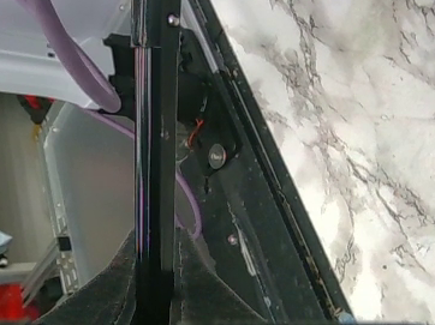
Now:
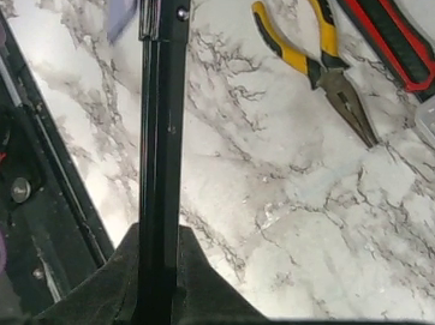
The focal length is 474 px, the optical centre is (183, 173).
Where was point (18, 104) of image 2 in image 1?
[215, 71]
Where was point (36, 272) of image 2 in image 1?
[231, 238]
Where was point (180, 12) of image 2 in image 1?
moved
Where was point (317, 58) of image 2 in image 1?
out of view
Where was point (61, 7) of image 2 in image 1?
out of view
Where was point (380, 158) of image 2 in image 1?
out of view
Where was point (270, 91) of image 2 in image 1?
out of view
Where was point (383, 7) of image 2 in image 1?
out of view
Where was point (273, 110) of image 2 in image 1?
out of view
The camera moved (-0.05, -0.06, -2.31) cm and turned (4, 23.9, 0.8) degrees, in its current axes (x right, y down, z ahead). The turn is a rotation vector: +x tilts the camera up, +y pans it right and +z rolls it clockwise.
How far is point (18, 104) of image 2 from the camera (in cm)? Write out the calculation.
Same point in image 1: (215, 71)
Lens distortion: small
With the camera's turn undone = (215, 71) rotated by (-4, -23.9, -0.8) degrees = (10, 101)
Shift in x = 10 − 18 = -8 px, too small to triangulate
Estimated depth ≈ 58.6 cm
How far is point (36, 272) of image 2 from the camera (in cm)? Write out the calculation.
Same point in image 1: (231, 238)
Lens distortion: small
With the camera's turn undone = (231, 238) rotated by (-4, -23.9, -0.8) degrees = (28, 277)
Shift in x = 28 − 36 = -8 px, too small to triangulate
Estimated depth ≈ 54.5 cm
